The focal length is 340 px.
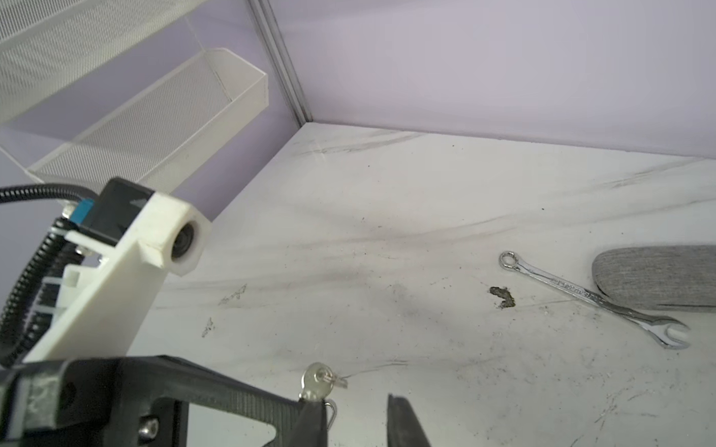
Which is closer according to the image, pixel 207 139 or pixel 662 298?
pixel 662 298

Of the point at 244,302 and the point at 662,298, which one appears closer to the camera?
the point at 662,298

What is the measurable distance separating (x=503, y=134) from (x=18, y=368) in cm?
63.3

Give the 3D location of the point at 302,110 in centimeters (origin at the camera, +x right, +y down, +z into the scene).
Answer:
(-13.7, -25.8, 82.6)

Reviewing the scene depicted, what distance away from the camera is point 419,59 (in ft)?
1.938

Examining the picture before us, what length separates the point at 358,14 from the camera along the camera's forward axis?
1.960 feet

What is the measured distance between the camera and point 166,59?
0.556m

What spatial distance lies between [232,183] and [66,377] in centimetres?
64.8

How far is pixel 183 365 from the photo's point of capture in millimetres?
153

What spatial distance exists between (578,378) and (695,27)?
1.250ft

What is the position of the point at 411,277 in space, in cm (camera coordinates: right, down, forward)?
(6.9, 6.6, 44.6)

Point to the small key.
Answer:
[314,381]

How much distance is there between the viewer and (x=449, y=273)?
1.427 ft

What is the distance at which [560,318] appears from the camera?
36.3cm

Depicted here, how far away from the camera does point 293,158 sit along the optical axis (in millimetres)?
720

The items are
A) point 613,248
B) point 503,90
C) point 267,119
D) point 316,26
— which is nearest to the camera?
point 613,248

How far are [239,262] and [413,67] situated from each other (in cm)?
43.5

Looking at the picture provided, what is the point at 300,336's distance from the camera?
436 millimetres
